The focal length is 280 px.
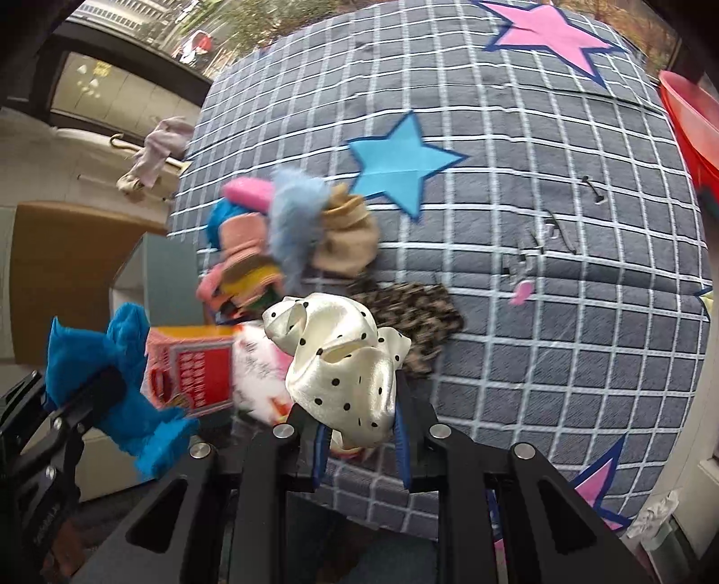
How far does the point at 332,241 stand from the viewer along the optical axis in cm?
23.9

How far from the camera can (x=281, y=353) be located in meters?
0.23

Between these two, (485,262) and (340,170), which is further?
(340,170)

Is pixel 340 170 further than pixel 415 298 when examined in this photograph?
Yes

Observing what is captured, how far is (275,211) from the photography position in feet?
0.75

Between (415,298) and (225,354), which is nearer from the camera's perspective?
(415,298)

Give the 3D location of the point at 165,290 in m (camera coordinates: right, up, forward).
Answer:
(-0.267, 0.022, 0.309)

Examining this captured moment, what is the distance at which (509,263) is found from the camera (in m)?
0.21

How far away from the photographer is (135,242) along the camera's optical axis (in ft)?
2.60

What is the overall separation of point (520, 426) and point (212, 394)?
292 millimetres

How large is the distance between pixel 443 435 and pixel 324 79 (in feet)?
1.41

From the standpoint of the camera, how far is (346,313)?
9.7cm

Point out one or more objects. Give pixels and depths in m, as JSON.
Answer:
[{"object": "polka-dot scrunchie", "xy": [346, 360], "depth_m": 0.087}]

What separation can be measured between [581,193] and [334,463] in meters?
0.38

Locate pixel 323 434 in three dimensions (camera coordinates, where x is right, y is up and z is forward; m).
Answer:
(-0.012, -0.042, 0.083)

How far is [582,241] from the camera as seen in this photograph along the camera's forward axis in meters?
0.18

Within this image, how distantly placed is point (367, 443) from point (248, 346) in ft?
0.62

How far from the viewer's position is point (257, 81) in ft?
1.14
